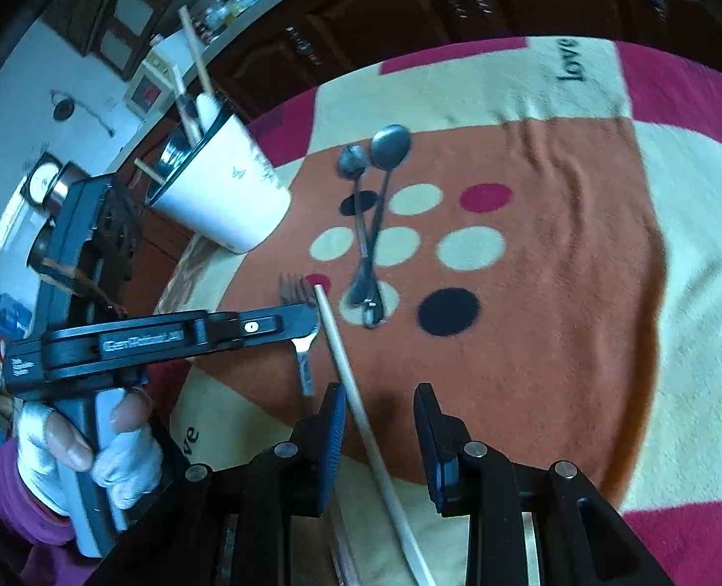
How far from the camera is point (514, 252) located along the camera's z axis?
14.9 cm

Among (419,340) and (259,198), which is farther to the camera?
(259,198)

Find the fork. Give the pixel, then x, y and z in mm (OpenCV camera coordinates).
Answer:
[301,342], at (-37, 30, 181)

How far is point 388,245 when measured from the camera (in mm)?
198

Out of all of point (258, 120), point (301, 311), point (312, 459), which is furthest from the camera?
point (258, 120)

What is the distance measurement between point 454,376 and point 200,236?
17.30 inches

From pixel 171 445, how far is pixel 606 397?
33.3 cm

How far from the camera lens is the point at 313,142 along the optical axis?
32.9cm

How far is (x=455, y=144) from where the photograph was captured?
216mm

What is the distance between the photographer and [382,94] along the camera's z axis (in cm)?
26.8

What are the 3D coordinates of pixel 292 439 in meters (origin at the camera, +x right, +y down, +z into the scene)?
(-0.022, 0.045, 0.084)

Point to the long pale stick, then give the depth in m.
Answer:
(356, 404), 0.152 m

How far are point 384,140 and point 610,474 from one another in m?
0.285

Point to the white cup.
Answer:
(221, 200)

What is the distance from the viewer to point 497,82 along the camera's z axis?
0.197 meters

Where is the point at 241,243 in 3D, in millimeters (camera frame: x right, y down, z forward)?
(-120, -51, 284)

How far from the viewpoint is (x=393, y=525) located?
0.363 ft

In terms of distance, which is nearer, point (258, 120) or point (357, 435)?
point (357, 435)

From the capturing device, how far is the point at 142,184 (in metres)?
0.929

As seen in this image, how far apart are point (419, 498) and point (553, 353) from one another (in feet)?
0.299
